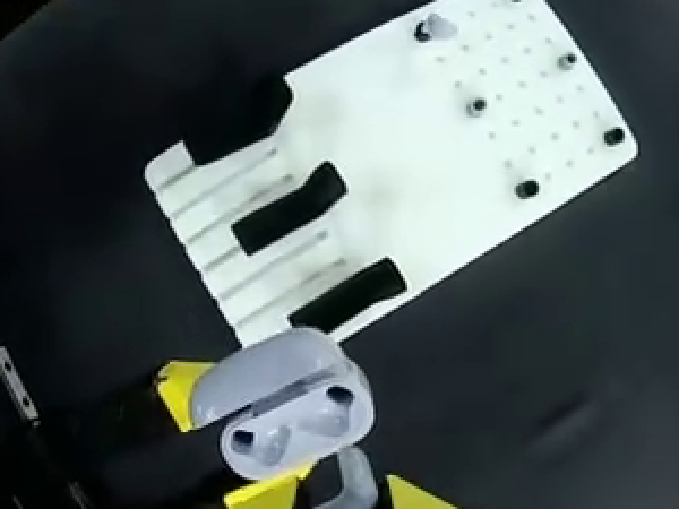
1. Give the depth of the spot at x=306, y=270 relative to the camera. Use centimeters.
28.3cm
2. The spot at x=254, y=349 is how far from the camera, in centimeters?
12.7cm
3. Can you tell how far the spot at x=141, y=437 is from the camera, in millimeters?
138mm
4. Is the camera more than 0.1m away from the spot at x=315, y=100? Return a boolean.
true
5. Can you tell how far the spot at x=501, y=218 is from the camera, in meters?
0.283m
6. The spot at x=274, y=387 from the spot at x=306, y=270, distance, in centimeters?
16.1cm
